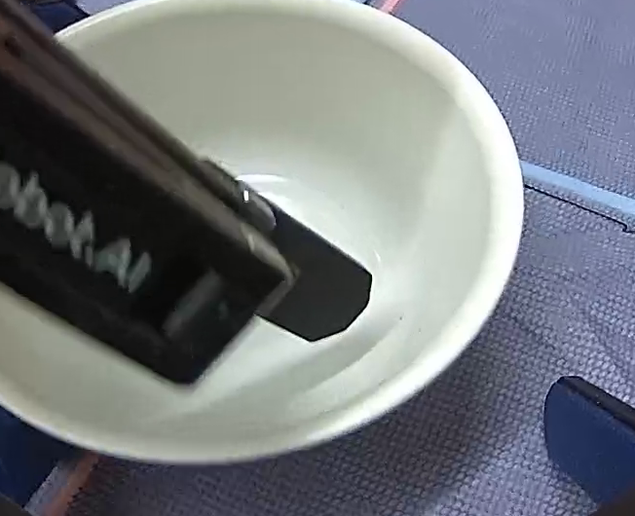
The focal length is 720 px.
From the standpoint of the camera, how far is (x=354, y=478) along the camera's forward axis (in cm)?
15.7

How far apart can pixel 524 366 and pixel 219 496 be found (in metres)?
0.079

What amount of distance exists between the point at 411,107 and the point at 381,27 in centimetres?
1.9

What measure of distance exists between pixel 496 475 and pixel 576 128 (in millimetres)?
118

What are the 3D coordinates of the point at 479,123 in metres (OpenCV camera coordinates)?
(0.031, -0.026, 0.136)

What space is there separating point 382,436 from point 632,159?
120 millimetres

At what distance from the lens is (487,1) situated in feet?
0.850

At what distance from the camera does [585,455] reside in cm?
11.8

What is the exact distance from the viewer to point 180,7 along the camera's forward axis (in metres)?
0.173

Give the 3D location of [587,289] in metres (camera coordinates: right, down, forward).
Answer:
(0.072, 0.009, 0.185)

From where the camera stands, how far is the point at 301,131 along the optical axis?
185 millimetres

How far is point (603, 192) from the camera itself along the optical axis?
20.4 cm

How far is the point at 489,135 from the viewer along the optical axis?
134mm

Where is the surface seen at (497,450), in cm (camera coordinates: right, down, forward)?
(4.1, 4.5, 16.1)

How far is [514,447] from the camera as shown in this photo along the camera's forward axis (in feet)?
0.527

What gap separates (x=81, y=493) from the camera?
154 millimetres
